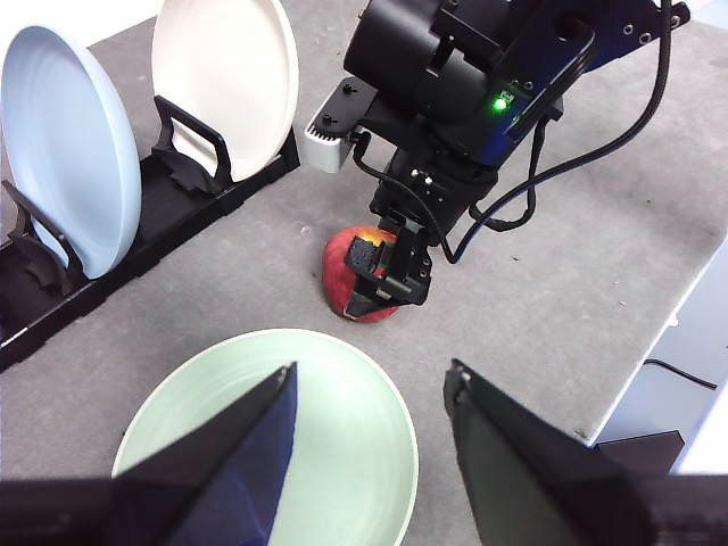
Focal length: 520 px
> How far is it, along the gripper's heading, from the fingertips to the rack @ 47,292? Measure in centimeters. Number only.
30
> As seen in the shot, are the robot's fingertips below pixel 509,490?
No.
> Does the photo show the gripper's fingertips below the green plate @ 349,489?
No.
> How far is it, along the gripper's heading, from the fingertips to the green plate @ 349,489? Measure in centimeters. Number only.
16
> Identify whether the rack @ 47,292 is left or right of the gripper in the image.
left
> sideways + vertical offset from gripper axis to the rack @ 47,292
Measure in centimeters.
left 28, down 10
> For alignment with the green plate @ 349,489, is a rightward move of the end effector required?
No.
